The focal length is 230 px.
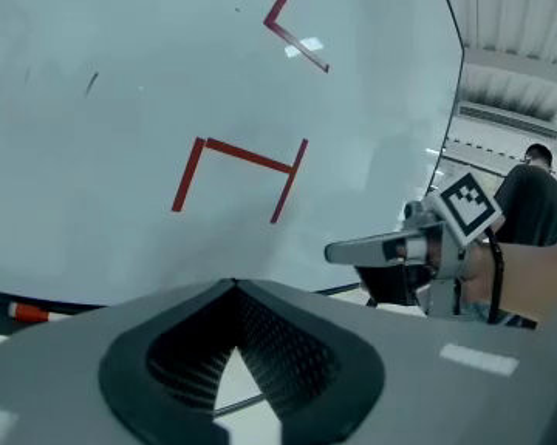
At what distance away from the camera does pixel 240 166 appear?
254mm

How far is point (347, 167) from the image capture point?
390 millimetres

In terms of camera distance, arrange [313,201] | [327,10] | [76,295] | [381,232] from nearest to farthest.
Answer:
1. [76,295]
2. [327,10]
3. [313,201]
4. [381,232]

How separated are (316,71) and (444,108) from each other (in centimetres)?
64.9

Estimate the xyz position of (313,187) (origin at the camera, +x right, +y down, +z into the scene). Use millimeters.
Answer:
(53, -51, 353)

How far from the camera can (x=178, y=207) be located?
9.03 inches

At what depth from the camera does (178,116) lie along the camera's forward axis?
0.18 meters

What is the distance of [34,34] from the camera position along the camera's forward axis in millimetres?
77

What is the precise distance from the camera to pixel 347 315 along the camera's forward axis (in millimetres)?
77

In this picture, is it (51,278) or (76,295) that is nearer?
(51,278)

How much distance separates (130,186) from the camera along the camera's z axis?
18.7 cm

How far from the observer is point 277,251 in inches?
14.43

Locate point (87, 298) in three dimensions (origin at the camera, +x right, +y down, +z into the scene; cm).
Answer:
(-20.2, 9.6, 20.7)

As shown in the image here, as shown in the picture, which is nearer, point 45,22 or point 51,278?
point 45,22

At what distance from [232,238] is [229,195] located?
0.06 meters

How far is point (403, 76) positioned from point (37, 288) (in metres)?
0.67

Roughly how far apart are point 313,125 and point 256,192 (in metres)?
0.12

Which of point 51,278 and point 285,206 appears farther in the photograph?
point 285,206

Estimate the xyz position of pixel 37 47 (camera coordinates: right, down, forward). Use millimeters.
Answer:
(-176, -123, 83)

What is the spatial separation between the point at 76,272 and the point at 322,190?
34.4 cm

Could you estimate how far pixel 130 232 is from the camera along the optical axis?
208 mm

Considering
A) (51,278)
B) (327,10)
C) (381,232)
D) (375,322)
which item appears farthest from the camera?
(381,232)

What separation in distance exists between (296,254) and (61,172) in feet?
1.13
